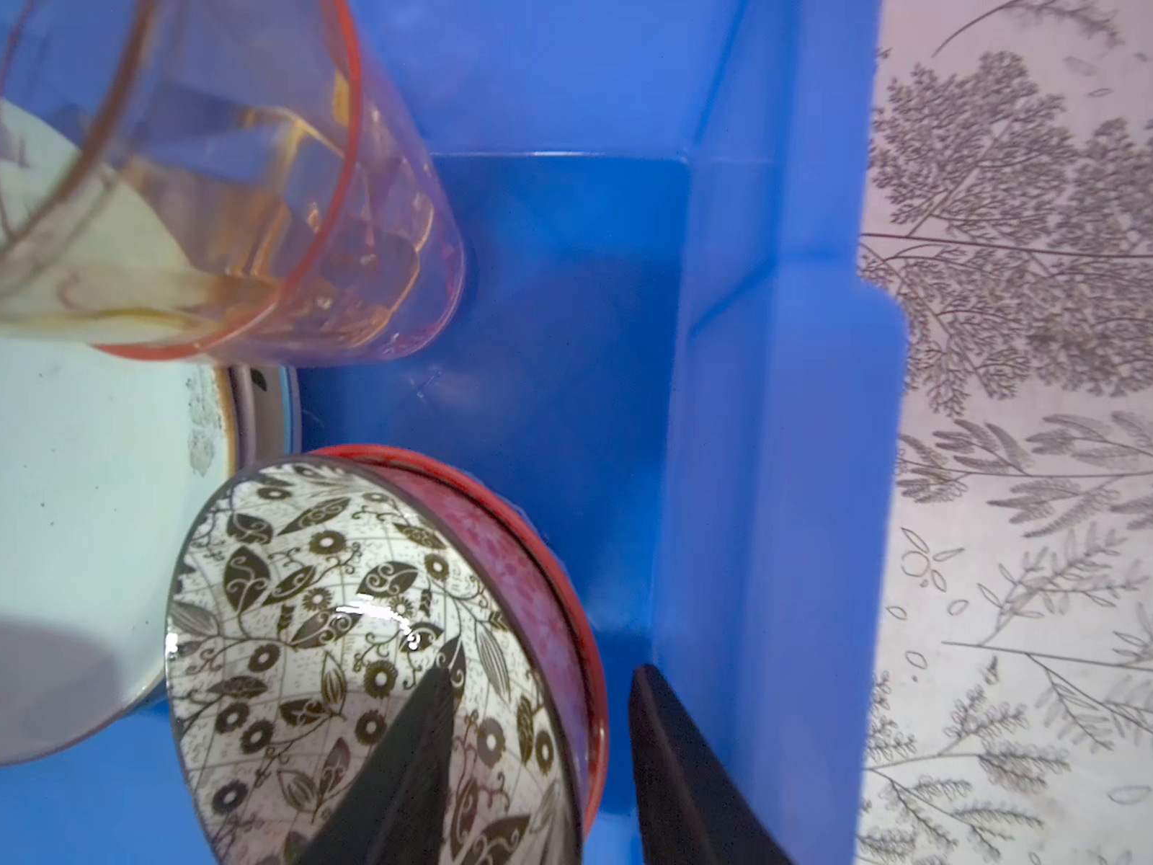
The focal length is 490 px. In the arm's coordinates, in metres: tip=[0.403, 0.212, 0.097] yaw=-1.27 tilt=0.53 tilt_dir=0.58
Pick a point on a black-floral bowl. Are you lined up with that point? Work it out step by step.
Black-floral bowl: at (306, 600)
Where the gripper would land: (535, 698)
Gap right in the picture ≈ -0.078 m
Gap up in the picture ≈ 0.001 m
Picture right, in the arm's axes = (cos(yaw), sin(yaw)) = (cos(-1.27), sin(-1.27)) = (0.296, -0.955)
Picture up, in the arm's axes = (-sin(yaw), cos(yaw)) = (0.955, 0.296)
Move = gap right × picture right + gap up × picture up = -0.078 × (0.296, -0.955) + 0.001 × (0.955, 0.296) = (-0.022, 0.075) m
New position = tip + move = (0.403, 0.212) + (-0.022, 0.075) = (0.381, 0.287) m
Length of the move = √((-0.022)² + 0.075²) = 0.078 m
Lined up (within 0.02 m)? 0.078 ≥ 0.02, so no
